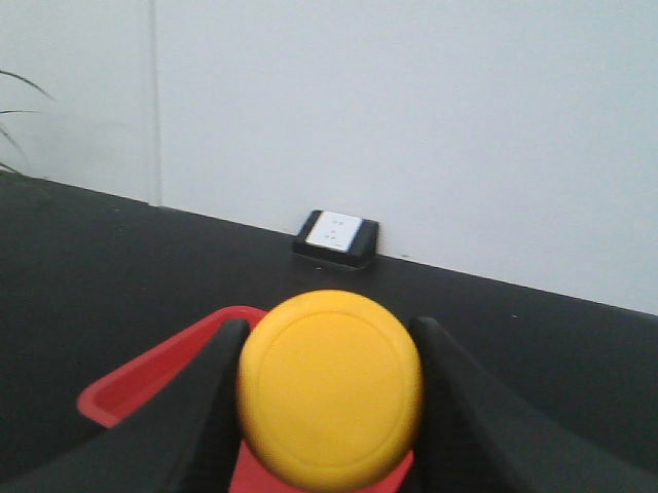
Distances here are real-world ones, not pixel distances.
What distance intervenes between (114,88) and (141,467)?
1297mm

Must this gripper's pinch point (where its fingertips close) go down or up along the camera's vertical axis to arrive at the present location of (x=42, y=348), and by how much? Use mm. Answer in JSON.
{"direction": "down", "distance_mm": 120}

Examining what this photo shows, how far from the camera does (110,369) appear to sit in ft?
2.040

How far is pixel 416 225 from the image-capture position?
0.972m

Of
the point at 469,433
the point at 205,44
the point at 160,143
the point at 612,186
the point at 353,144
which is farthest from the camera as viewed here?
the point at 160,143

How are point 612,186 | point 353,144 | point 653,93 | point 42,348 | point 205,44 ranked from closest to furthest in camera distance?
point 42,348 → point 653,93 → point 612,186 → point 353,144 → point 205,44

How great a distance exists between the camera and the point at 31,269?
88.1 centimetres

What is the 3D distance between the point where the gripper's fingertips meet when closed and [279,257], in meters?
0.866

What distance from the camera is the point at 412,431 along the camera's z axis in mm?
102

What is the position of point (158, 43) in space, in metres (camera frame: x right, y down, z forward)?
(-0.359, -0.404, 1.099)

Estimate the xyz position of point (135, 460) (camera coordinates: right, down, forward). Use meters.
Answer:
(-0.024, 0.029, 0.065)

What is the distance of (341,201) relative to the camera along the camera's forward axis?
1030 mm

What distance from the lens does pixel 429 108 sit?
2.937ft

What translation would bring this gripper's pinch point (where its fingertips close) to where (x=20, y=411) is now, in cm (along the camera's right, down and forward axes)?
(-32.5, 16.1, 42.5)

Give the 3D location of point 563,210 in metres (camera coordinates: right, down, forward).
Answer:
(0.392, -0.036, 0.847)

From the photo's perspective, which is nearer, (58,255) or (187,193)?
(58,255)

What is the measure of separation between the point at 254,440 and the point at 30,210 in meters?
1.283

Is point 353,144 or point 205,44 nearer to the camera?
point 353,144

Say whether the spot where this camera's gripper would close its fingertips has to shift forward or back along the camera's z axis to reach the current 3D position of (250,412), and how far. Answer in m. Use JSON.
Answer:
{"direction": "back", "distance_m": 0.022}

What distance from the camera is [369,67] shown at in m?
0.920

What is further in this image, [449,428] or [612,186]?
[612,186]

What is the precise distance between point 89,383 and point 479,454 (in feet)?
2.027

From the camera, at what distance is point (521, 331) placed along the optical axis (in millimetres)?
757

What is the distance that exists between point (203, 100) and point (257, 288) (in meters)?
0.482

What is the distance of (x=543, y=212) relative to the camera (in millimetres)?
863

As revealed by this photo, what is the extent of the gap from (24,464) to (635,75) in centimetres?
90.1

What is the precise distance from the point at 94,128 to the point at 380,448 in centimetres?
136.1
